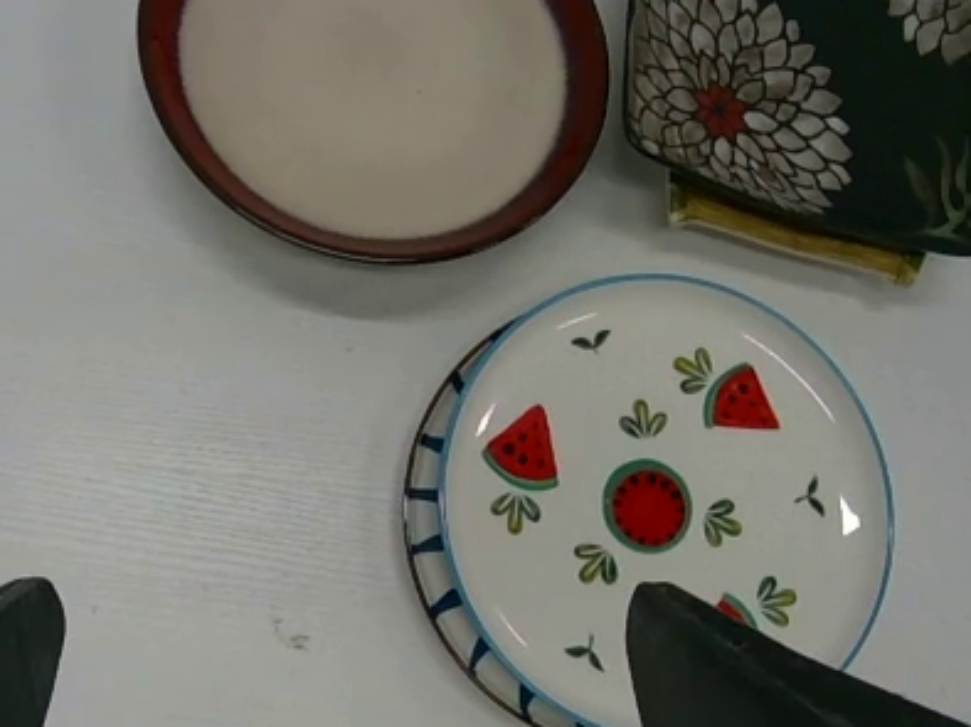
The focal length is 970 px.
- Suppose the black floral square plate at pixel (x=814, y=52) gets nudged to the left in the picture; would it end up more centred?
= yes
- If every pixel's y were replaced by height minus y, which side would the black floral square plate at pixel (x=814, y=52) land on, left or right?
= right
